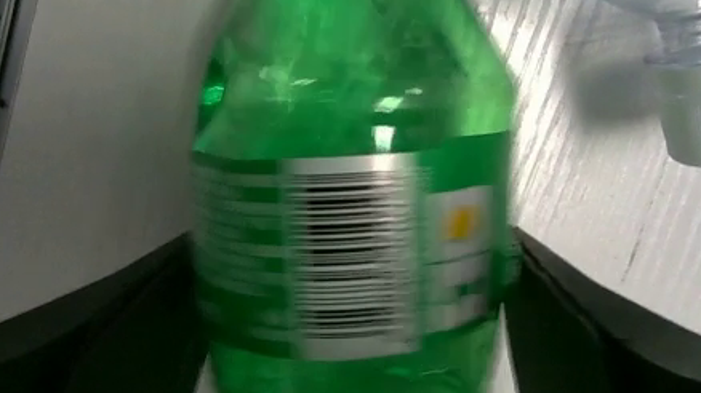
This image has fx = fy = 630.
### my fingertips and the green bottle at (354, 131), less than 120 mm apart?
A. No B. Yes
B.

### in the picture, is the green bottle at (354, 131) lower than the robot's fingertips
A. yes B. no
B.

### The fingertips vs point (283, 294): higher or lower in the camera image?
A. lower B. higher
B.

